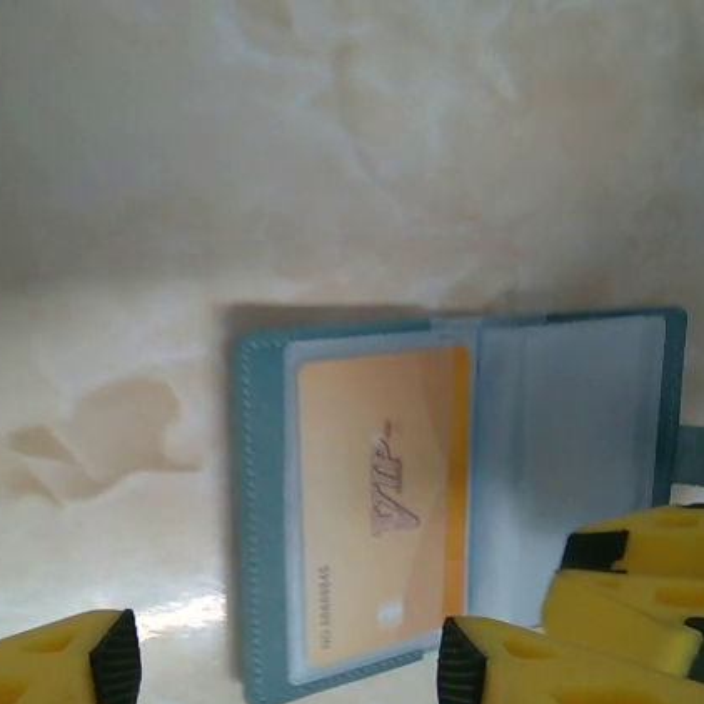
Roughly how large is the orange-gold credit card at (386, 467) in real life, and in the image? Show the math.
True span ≈ 8.5 cm
Opposite edges: (383, 354), (391, 644)
Apparent span = √((391 - 383)² + (644 - 354)²) = 290 px
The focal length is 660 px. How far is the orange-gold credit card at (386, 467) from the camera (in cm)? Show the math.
Distance from the camera = focal length · true span / apparent span = 660 · 8.5 / 290 = 19.3 cm
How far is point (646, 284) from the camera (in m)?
0.215
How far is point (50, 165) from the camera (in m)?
0.143
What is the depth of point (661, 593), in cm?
13.8
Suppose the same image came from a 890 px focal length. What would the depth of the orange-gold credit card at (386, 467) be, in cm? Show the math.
Distance from the camera = focal length · true span / apparent span = 890 · 8.5 / 290 = 26.1 cm
